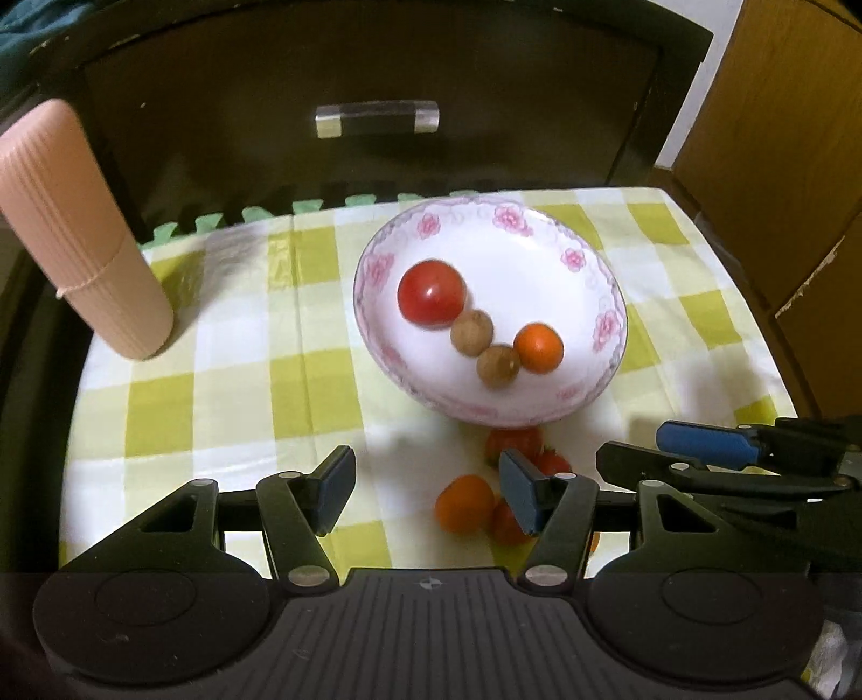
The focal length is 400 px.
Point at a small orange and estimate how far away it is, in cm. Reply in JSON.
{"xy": [539, 347], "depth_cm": 23.3}
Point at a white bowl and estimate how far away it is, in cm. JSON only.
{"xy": [609, 322], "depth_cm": 25.4}
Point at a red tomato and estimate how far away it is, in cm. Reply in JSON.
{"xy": [431, 291], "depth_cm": 23.5}
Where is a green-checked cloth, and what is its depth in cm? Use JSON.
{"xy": [215, 388], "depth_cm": 23.6}
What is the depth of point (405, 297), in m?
0.240
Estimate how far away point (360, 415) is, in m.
0.239
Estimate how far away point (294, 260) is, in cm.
28.8
